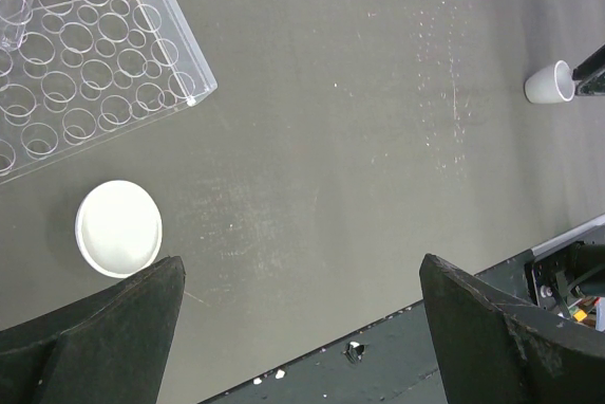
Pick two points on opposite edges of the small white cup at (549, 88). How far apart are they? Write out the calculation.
True size ≈ 4.0 cm
Edge pixels: (544, 68), (553, 103)
Apparent size = sqrt((553 - 544)^2 + (103 - 68)^2) = 36 px
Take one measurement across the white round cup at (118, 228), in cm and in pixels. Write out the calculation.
True size ≈ 5.0 cm
Edge pixels: (79, 248), (158, 208)
Apparent size = sqrt((158 - 79)^2 + (248 - 208)^2) = 89 px
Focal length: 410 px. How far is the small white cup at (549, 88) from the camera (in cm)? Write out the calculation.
Distance = focal length * true size / apparent size = 410 * 4.0 / 36 = 45.6 cm
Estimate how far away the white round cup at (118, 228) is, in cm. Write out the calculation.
Distance = focal length * true size / apparent size = 410 * 5.0 / 89 = 23.0 cm
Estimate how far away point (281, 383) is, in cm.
28.2
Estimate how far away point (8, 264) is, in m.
0.21
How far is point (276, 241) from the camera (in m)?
0.29
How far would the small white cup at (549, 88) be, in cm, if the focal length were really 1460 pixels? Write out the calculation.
Distance = focal length * true size / apparent size = 1460 * 4.0 / 36 = 162.2 cm
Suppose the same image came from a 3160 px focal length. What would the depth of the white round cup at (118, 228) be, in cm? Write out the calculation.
Distance = focal length * true size / apparent size = 3160 * 5.0 / 89 = 177.5 cm
